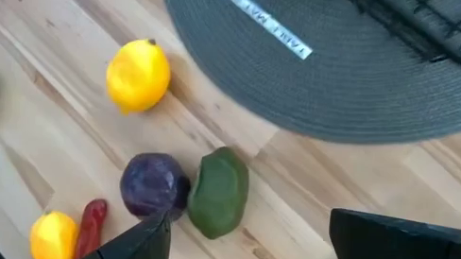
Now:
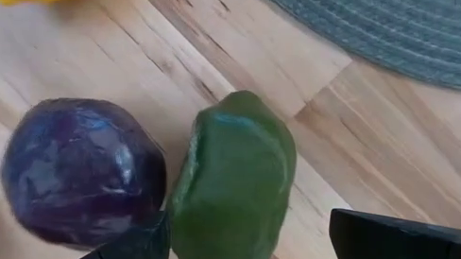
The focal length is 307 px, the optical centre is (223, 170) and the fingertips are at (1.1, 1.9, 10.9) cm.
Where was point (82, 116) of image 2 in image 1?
[153, 160]
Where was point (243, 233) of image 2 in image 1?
[220, 209]
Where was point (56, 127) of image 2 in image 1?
[142, 165]
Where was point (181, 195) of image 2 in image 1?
[193, 193]
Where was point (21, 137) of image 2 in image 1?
[127, 172]
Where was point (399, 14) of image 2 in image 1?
[297, 107]
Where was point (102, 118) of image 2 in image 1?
[161, 161]
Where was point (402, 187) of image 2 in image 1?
[311, 191]
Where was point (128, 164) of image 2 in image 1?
[171, 180]
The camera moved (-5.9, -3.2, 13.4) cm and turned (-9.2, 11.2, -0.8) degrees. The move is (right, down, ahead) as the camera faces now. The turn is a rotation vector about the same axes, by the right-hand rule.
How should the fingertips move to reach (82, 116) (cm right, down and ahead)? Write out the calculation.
In image 1: (153, 160)
Lens distortion: small, but the parallax is too slight for a reliable depth
Estimated depth ≈ 11.1 cm
Right of the camera = (x - centre x) · depth / focal length = (82 - 223) · 11.1 / 307 = -5.1 cm
Down from the camera = (y - centre y) · depth / focal length = (116 - 170) · 11.1 / 307 = -2.0 cm
Offset = (right, down, depth) - fingertips = (-5.1, -2.0, 11.1) - (1.1, 1.9, 10.9) = (-6.2, -3.9, 0.2) cm
Would the fingertips close on that exact spot? no
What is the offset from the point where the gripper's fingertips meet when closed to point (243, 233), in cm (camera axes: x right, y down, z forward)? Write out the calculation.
In image 1: (220, 209)
Lens distortion: small
With the camera's turn undone = (220, 209) rotated by (9.2, -11.2, 0.8) degrees = (159, 159)
Shift in x = 159 - 243 = -84 px
Pixels from centre = 159 - 223 = -64 px
Depth = (focal length · move right - pixels from centre · move ahead) / shift = (307 · (-5.9) - (-64) · 13.4) / (-84) = (-1811.3 - (-857.6)) / (-84) = -953.7 / (-84) = 11.4 cm
Right of the camera = (x - centre x) · depth / focal length = (243 - 223) · 11.4 / 307 = 0.7 cm
Down from the camera = (y - centre y) · depth / focal length = (233 - 170) · 11.4 / 307 = 2.3 cm
Offset = (right, down, depth) - fingertips = (0.7, 2.3, 11.4) - (1.1, 1.9, 10.9) = (-0.4, 0.4, 0.5) cm
Would the fingertips close on that exact spot? yes
